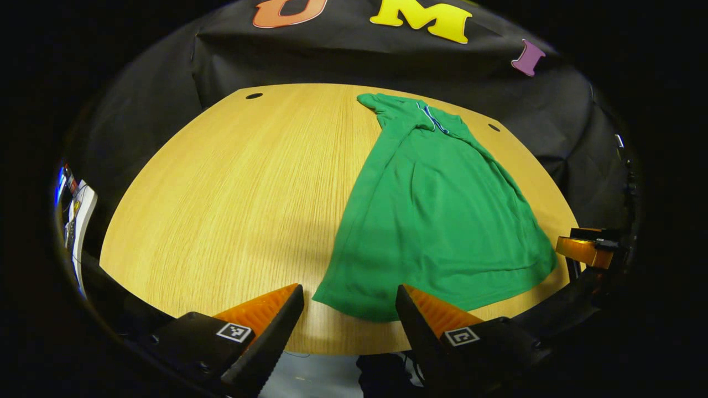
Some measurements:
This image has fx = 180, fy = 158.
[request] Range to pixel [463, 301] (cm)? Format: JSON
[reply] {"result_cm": 12.5}
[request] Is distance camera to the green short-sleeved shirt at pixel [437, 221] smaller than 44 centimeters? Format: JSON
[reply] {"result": true}
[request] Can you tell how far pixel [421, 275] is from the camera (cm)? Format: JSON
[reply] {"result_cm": 14.3}
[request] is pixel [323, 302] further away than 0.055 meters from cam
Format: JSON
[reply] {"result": true}
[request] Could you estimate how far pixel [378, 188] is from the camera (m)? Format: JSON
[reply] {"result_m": 0.197}
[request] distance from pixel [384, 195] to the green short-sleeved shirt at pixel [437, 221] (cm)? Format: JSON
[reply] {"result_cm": 6.8}
